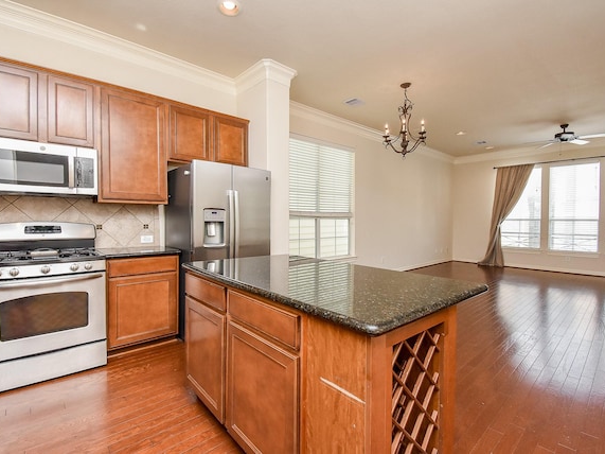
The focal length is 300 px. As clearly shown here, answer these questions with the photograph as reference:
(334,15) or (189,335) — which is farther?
(334,15)

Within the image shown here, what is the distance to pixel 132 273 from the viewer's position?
8.89 ft

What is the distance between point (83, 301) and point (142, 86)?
2244mm

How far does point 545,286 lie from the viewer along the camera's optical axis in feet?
18.1

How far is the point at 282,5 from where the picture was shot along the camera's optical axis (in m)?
2.51

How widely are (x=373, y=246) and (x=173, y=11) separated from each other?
487 cm

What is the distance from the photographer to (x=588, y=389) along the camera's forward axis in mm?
2258

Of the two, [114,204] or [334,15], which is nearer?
[334,15]

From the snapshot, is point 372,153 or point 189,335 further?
point 372,153

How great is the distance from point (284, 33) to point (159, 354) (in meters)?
3.20

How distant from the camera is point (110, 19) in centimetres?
268

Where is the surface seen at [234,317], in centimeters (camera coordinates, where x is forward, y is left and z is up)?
(155, 35, -46)

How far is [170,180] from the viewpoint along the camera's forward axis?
3235 mm

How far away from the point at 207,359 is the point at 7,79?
262 cm

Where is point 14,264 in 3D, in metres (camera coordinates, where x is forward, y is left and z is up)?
(2.12, 2.03, -0.27)

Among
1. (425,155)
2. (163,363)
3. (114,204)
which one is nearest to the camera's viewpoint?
(163,363)

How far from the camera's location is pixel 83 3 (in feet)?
8.10

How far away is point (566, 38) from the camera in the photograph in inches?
117

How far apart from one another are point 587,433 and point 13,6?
16.7 ft

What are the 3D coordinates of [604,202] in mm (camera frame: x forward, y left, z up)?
(6513, -6349, 523)

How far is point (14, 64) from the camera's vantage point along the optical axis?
2.33 m

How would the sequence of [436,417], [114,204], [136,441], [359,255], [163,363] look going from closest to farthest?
1. [436,417]
2. [136,441]
3. [163,363]
4. [114,204]
5. [359,255]

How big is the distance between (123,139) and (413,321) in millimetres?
2937
